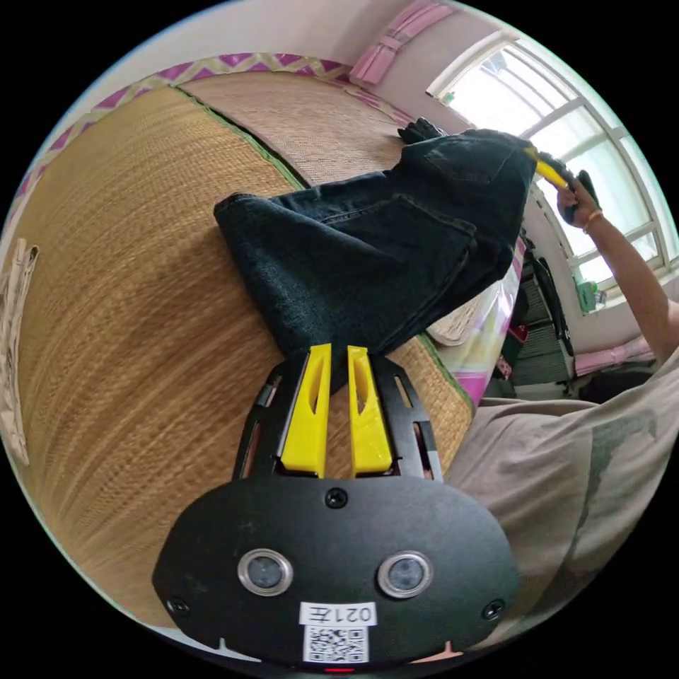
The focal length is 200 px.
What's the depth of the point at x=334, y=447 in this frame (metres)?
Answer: The camera is 0.205 metres from the point at x=334, y=447.
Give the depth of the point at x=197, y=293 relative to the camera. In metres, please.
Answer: Around 0.179 metres.
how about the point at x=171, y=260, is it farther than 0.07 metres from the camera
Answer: Yes
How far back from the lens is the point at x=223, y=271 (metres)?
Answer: Looks like 0.195 metres.
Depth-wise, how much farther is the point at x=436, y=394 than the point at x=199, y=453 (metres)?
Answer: The point at x=436, y=394 is farther by 0.130 metres.
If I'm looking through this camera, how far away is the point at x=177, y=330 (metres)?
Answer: Roughly 0.165 metres from the viewpoint.
